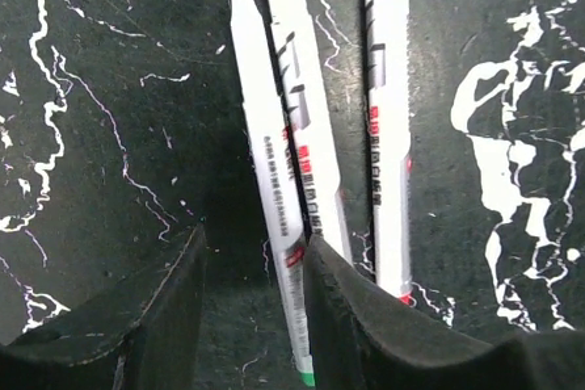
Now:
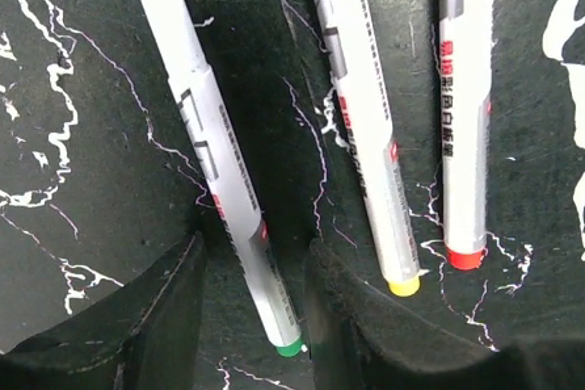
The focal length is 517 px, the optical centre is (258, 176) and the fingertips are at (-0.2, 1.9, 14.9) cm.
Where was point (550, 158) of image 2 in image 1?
[464, 216]
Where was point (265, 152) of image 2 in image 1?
[222, 195]
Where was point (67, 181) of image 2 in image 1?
[45, 209]
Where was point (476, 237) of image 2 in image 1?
[403, 281]
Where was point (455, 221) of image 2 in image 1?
[385, 267]
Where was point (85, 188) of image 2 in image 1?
[61, 217]
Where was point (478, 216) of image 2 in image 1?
[404, 261]
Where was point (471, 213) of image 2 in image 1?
[398, 258]
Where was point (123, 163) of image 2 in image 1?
[98, 195]
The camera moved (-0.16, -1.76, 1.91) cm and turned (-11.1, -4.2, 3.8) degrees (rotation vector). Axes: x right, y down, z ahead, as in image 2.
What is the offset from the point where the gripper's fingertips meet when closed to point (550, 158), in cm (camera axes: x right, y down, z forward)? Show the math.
In image 1: (464, 216)
Lens distortion: small
Corrected for the turn = (464, 216) rotated by (11.1, 4.2, -3.8) degrees = (510, 100)
Disparity in y = 100 - 158 = -58 px
Pixels from centre = 100 - 176 = -76 px
Depth = (focal length · move down - pixels from centre · move ahead) / disparity = (517 · (-1.76) - (-76) · 1.91) / (-58) = (-909.92 - (-145.16)) / (-58) = -764.76 / (-58) = 13.2 cm
Right of the camera = (x - centre x) · depth / focal length = (550 - 258) · 13.2 / 517 = 7.5 cm
Down from the camera = (y - centre y) · depth / focal length = (158 - 176) · 13.2 / 517 = -0.5 cm
From the fingertips = (right, down, depth) - fingertips = (7.5, -0.5, 13.2) - (-0.2, 1.9, 14.9) = (7.7, -2.4, -1.7) cm
Would the fingertips close on that exact spot? no
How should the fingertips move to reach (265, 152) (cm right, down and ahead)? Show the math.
In image 1: (222, 195)
Lens distortion: small
Corrected for the turn = (222, 195) rotated by (11.1, 4.2, -3.8) degrees = (258, 95)
Disparity in y = 95 - 152 = -57 px
Pixels from centre = 95 - 176 = -81 px
Depth = (focal length · move down - pixels from centre · move ahead) / disparity = (517 · (-1.76) - (-81) · 1.91) / (-57) = (-909.92 - (-154.71)) / (-57) = -755.21 / (-57) = 13.2 cm
Right of the camera = (x - centre x) · depth / focal length = (265 - 258) · 13.2 / 517 = 0.2 cm
Down from the camera = (y - centre y) · depth / focal length = (152 - 176) · 13.2 / 517 = -0.6 cm
From the fingertips = (right, down, depth) - fingertips = (0.2, -0.6, 13.2) - (-0.2, 1.9, 14.9) = (0.4, -2.5, -1.7) cm
Would the fingertips close on that exact spot? no
